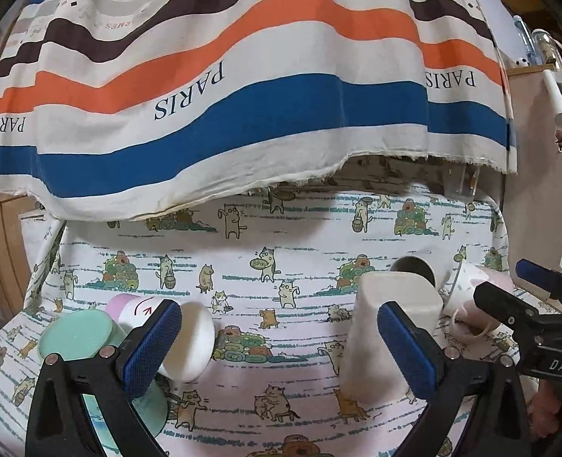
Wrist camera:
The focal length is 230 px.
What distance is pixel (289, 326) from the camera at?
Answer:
Estimated at 27.0 centimetres.
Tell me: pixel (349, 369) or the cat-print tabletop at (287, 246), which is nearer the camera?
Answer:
It looks like pixel (349, 369) is nearer.
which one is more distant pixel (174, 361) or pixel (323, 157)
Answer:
Pixel (323, 157).
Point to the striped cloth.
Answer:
(241, 94)
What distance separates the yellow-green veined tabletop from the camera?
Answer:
I'd need a view that shows the yellow-green veined tabletop, and this one doesn't.
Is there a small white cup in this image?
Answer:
yes
